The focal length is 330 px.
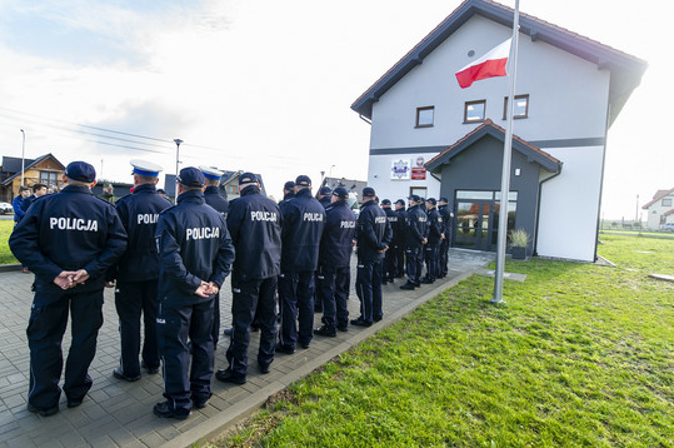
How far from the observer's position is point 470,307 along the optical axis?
6.76 m

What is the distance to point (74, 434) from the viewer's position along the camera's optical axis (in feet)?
8.76

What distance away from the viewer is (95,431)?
2731mm

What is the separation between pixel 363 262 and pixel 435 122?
1266 centimetres

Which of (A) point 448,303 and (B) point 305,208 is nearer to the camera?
(B) point 305,208

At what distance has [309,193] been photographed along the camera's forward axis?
4.70 m

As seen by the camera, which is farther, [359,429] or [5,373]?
[5,373]

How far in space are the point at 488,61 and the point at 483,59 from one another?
0.25 m

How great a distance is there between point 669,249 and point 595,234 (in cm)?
1233

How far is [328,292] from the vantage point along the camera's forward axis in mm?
5063

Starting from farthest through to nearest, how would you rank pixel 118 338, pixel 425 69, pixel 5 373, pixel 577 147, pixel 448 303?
1. pixel 425 69
2. pixel 577 147
3. pixel 448 303
4. pixel 118 338
5. pixel 5 373

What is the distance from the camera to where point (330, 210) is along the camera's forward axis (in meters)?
5.24

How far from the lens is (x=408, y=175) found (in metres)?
16.8

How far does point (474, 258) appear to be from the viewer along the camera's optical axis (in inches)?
518

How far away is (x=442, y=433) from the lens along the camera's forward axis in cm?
298

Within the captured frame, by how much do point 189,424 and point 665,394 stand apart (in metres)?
5.04

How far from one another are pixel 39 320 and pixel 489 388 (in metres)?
4.43

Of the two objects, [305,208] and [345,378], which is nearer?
[345,378]

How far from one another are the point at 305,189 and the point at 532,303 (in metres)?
5.52

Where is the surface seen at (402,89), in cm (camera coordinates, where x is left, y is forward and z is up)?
(-332, 1724, 693)

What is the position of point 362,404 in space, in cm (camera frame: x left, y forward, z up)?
(-24, 330, -177)

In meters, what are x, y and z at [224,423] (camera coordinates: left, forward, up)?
(0.99, 2.91, -1.75)

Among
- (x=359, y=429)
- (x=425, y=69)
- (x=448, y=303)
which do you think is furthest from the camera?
(x=425, y=69)
